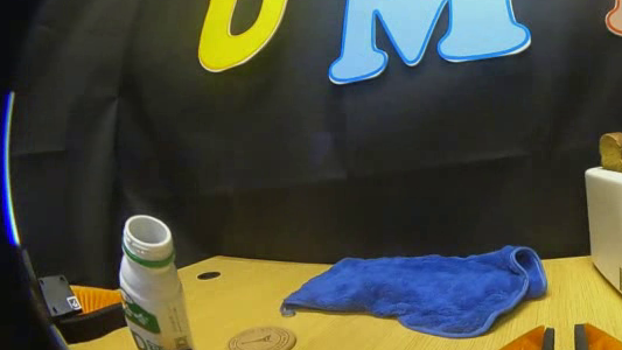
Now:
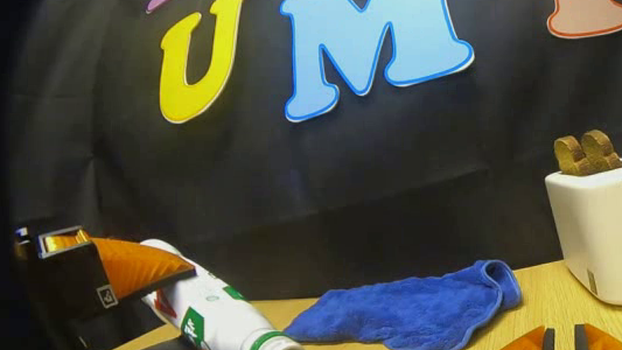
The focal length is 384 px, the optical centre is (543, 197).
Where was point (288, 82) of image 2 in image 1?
[336, 43]
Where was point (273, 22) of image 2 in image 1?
out of view
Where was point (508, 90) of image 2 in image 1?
[557, 79]
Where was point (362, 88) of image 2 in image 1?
[412, 58]
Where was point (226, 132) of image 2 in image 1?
[264, 86]
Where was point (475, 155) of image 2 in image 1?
[517, 141]
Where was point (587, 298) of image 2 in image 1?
[613, 296]
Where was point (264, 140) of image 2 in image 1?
[302, 98]
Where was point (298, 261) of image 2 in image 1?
[317, 227]
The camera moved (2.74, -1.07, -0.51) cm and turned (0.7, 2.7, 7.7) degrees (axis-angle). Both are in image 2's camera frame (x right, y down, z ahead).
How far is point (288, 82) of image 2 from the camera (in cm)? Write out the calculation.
Same point in image 1: (336, 43)
Lens distortion: too large to triangulate
Depth by eye ≈ 56.6 cm
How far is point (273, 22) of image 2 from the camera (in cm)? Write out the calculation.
Same point in image 1: out of view, so can't triangulate
Depth by eye ≈ 53.7 cm
